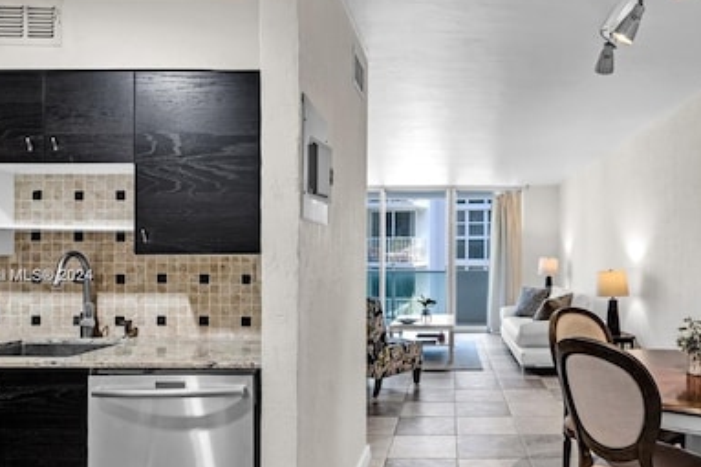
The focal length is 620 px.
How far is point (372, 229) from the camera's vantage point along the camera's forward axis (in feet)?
33.1

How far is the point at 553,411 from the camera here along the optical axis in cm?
494

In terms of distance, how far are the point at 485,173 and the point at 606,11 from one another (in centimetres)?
560

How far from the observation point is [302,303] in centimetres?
221

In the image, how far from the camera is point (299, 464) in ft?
7.10

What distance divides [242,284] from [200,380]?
29.2 inches

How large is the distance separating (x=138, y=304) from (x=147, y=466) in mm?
913

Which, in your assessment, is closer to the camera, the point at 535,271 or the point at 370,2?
the point at 370,2

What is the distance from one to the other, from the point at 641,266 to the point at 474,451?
2.88 metres

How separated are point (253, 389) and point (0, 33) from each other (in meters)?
1.86

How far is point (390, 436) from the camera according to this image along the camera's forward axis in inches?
171

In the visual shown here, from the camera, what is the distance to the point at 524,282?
9.92 meters

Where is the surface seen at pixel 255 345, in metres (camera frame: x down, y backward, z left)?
(0.49, -2.76, 0.40)

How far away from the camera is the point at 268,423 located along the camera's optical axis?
2162 mm

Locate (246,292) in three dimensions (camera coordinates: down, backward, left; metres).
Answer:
(0.27, -2.95, 0.46)

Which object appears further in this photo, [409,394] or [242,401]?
[409,394]

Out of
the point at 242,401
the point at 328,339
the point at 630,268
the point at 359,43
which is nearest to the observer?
the point at 242,401

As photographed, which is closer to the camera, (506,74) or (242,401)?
(242,401)

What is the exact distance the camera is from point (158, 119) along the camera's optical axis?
268 cm

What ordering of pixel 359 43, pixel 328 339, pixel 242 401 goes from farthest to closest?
pixel 359 43, pixel 328 339, pixel 242 401

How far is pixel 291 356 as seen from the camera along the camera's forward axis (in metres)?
2.16

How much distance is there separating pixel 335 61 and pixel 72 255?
149cm

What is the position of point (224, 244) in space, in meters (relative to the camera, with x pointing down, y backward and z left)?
(0.05, -2.61, 0.49)
